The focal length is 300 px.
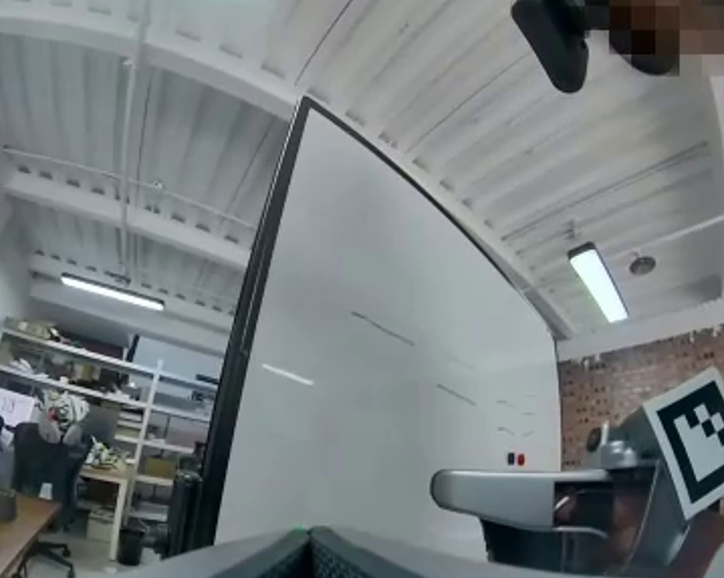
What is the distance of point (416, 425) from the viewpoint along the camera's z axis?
1.382ft

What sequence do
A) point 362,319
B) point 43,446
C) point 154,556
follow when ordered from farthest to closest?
1. point 154,556
2. point 43,446
3. point 362,319

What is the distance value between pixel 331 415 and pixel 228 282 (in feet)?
12.17

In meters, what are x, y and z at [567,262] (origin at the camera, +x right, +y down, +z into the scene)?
(2.001, -0.341, 2.852)

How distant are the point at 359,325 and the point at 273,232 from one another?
0.534 ft

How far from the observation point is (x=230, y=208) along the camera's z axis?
101.63 inches

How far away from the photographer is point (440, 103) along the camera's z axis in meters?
1.81

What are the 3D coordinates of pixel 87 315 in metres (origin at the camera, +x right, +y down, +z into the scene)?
(-4.020, 0.139, 3.481)

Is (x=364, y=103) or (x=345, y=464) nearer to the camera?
(x=345, y=464)

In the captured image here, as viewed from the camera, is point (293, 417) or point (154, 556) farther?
point (154, 556)

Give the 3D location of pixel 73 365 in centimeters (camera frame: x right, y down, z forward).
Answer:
(-379.8, 77.7, 288.5)

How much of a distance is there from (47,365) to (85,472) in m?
2.33

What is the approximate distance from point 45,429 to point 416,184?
2354 mm

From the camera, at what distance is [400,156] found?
2093mm

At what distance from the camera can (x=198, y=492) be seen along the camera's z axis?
18.6 cm

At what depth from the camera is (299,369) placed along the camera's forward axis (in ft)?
1.04

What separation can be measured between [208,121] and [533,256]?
2.89 m

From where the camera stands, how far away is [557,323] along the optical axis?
3487mm

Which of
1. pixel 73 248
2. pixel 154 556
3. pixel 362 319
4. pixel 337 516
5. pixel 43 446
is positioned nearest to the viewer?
pixel 337 516

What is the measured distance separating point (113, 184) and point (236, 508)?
10.116 ft

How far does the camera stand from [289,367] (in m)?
0.31

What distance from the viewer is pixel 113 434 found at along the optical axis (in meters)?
2.47
